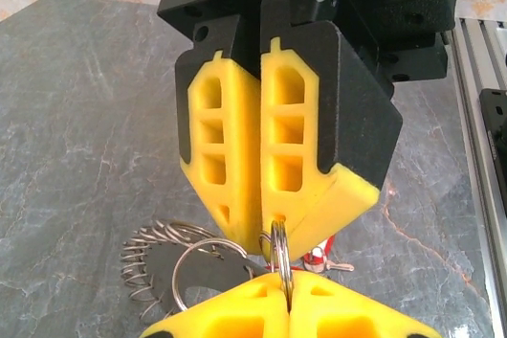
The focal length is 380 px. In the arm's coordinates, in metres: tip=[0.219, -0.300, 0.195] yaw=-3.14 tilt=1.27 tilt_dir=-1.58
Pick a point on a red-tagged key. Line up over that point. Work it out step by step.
Red-tagged key: pixel (321, 260)
Where the gripper would land: (289, 291)
Gap right in the picture: about 0.029 m
Gap up in the picture: about 0.116 m
Picture right, in the arm's axes = (cos(yaw), sin(yaw)) = (cos(-3.14), sin(-3.14)) = (-1.000, -0.002)
Picture up, in the arm's axes = (-sin(yaw), cos(yaw)) = (0.002, -1.000)
Move = gap right * picture right + gap up * picture up = 0.029 * (-1.000, -0.002) + 0.116 * (0.002, -1.000) = (-0.029, -0.116) m
Goal = tip + move = (0.219, -0.300) + (-0.029, -0.116) = (0.190, -0.416) m
Length of the move = sqrt((-0.029)^2 + (-0.116)^2) = 0.120 m
Lined up already (within 0.02 m)? 0.120 >= 0.02, so no
